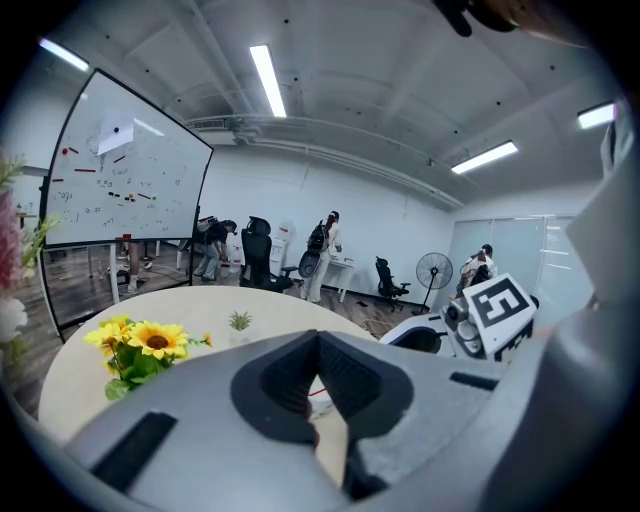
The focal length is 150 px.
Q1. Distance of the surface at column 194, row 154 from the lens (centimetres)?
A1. 90.1 centimetres

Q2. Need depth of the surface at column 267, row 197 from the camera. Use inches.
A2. 122.0 inches

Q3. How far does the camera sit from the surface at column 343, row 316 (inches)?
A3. 89.3 inches

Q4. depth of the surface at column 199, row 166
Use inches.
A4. 39.6 inches

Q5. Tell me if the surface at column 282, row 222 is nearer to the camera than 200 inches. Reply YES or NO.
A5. YES

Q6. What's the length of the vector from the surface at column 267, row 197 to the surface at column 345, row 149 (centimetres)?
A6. 205.8 centimetres

